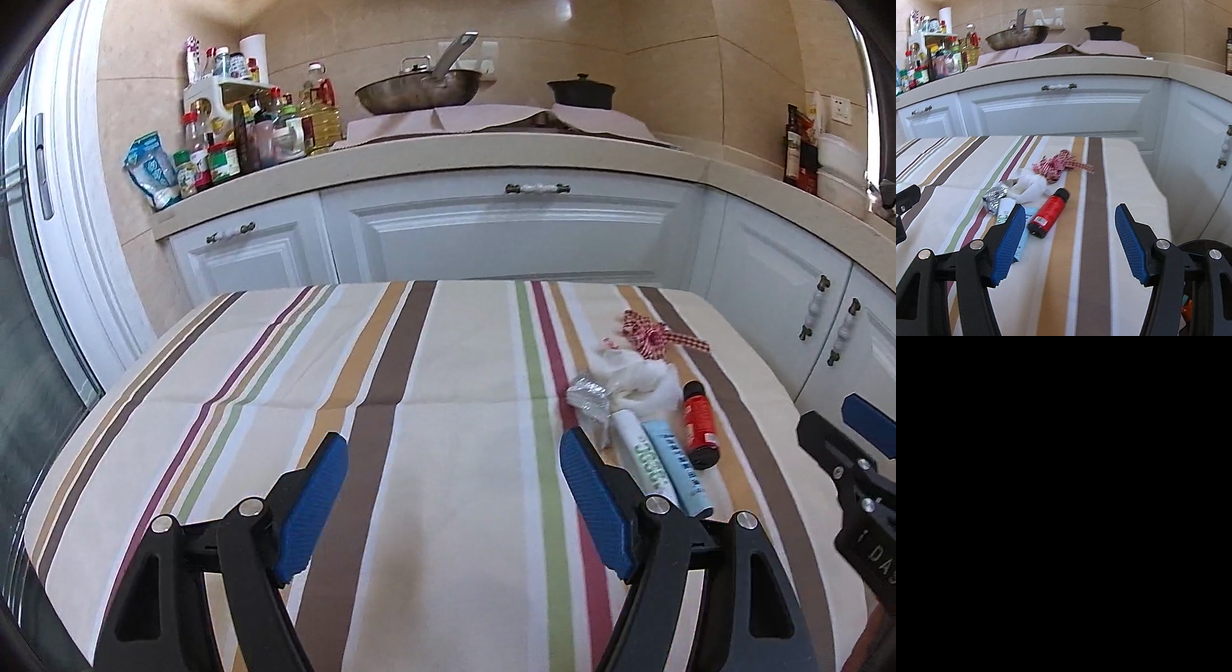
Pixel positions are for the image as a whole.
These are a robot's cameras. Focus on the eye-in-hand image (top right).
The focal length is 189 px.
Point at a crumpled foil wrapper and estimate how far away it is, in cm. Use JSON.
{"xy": [996, 197], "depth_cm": 23.1}
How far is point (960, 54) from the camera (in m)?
0.72
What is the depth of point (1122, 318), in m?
0.11
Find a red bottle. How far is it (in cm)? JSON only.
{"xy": [1049, 212], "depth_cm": 20.9}
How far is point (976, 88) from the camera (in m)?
0.59
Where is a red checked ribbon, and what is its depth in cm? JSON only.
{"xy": [1055, 165], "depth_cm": 28.6}
